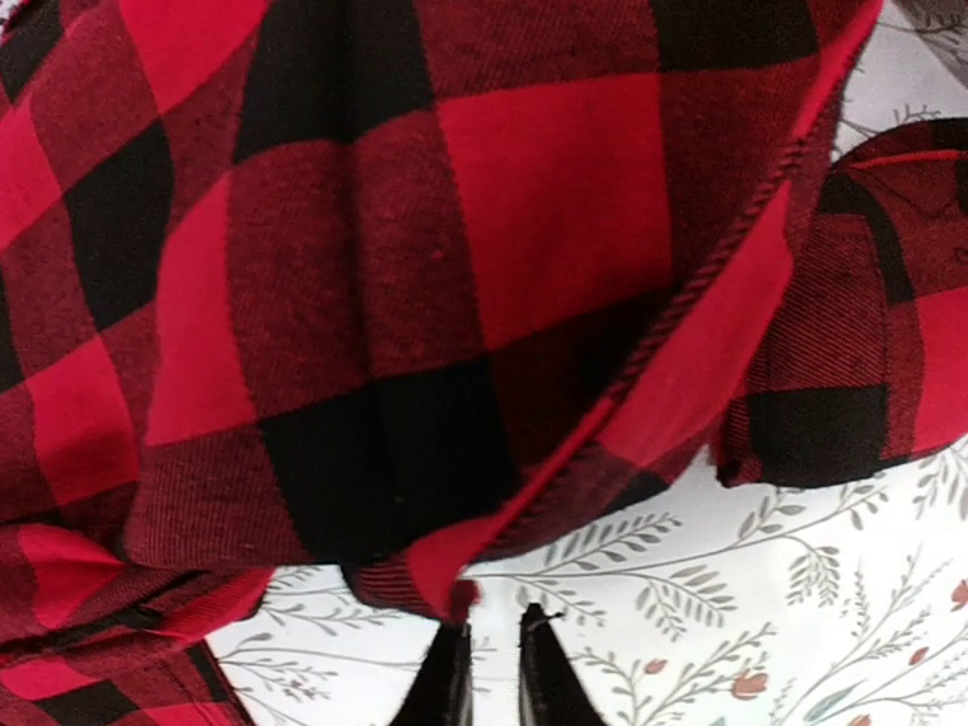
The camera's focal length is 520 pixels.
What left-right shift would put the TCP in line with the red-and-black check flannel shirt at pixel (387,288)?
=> 0.015 m to the left or so.
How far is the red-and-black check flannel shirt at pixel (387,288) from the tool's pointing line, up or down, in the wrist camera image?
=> About 0.066 m up.
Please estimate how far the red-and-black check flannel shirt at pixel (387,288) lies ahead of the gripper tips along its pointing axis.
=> Around 0.007 m to go.
